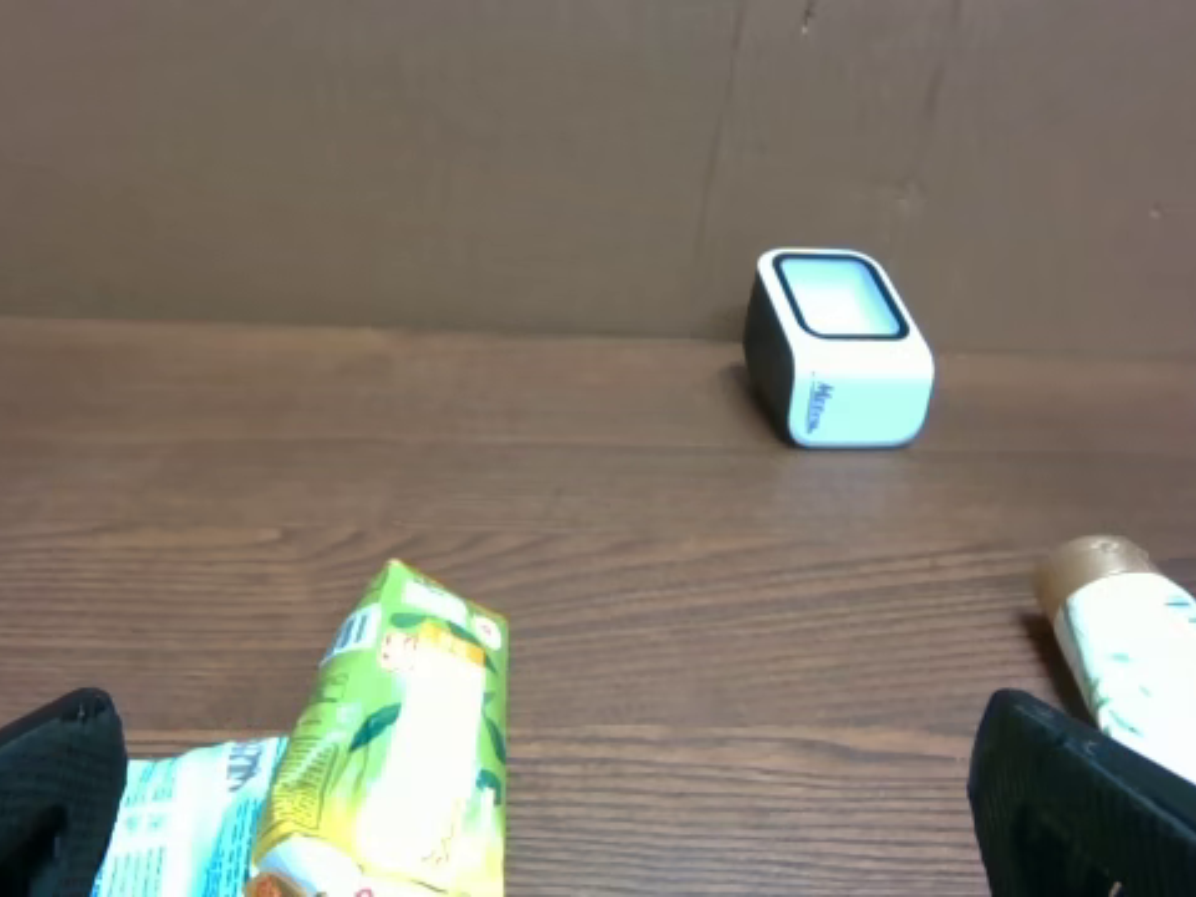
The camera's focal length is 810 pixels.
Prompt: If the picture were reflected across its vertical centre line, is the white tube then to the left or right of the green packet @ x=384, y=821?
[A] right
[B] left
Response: B

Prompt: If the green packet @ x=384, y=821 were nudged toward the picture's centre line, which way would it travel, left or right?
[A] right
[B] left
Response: A

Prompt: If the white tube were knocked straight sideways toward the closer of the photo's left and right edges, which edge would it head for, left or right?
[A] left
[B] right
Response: B

